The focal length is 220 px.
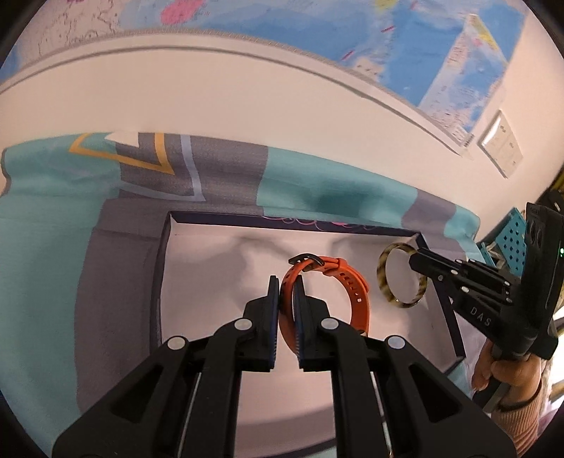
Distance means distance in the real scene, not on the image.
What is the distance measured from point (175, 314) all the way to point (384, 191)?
295 millimetres

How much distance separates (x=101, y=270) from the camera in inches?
5.00

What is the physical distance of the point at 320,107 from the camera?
0.20 m

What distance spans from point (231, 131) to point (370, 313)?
23.3 centimetres

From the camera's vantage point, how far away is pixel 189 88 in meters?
0.16

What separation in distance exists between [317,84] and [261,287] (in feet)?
0.65

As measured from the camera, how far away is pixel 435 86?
0.569 feet

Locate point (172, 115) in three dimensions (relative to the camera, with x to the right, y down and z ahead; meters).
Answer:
(-0.114, -0.114, 0.179)

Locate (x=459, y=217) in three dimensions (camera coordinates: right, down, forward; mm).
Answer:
(413, -23, 384)

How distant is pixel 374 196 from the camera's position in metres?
0.28

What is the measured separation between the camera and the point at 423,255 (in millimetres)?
174

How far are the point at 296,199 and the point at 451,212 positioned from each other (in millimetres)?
358

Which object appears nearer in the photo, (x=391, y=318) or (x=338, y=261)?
(x=338, y=261)

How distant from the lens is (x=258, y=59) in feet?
0.50

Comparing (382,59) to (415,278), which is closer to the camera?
(382,59)

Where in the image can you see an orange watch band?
[356, 292]

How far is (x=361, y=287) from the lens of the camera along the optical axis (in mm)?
134

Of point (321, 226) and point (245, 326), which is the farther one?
point (321, 226)
